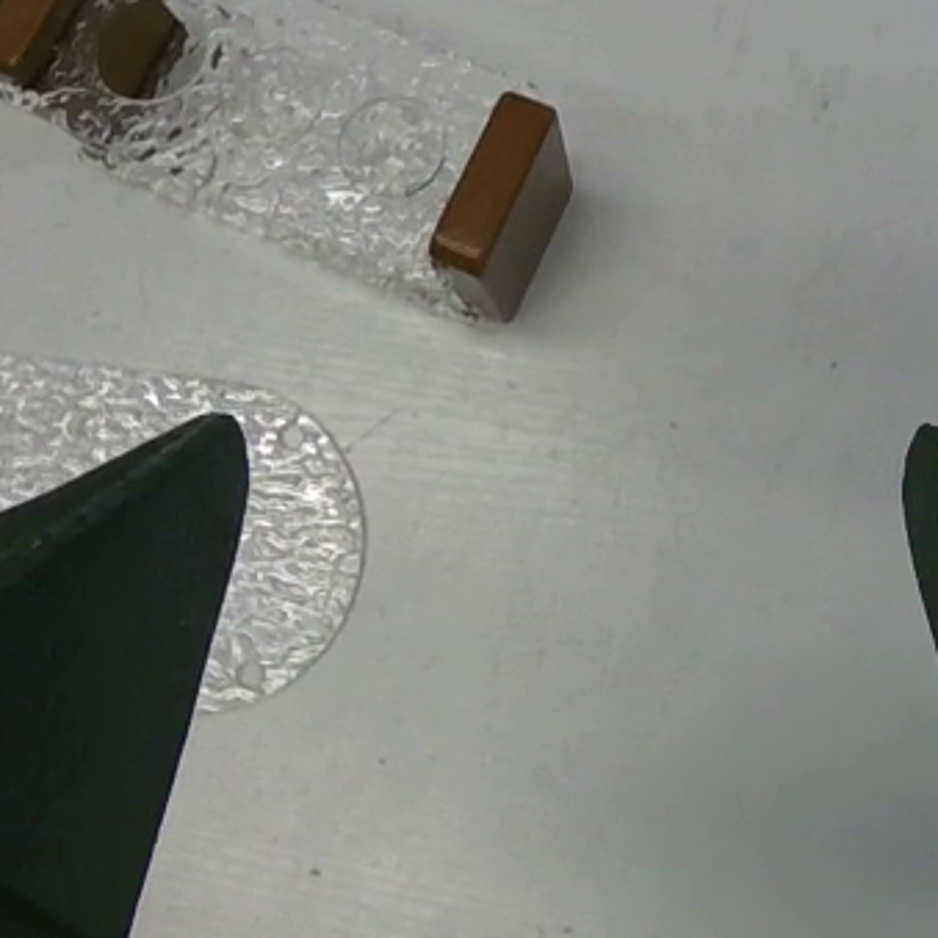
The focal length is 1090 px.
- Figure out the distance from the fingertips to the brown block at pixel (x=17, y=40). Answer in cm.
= 30
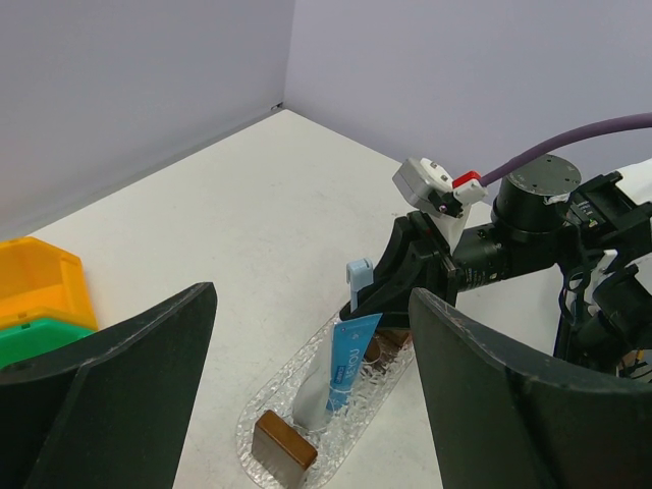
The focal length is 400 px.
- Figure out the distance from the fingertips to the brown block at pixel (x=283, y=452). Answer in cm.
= 25
